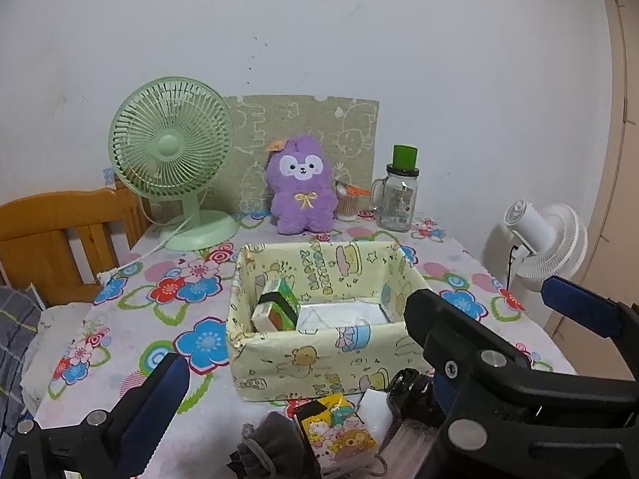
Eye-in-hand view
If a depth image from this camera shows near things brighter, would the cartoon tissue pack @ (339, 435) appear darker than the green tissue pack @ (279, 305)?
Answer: no
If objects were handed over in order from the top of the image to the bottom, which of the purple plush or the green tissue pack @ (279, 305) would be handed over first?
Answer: the purple plush
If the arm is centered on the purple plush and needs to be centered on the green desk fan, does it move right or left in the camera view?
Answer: left
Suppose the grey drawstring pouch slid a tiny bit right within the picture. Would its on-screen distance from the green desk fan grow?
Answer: yes
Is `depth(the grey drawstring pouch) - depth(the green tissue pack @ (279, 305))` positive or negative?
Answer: negative
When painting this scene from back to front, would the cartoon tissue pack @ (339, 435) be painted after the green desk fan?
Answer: yes
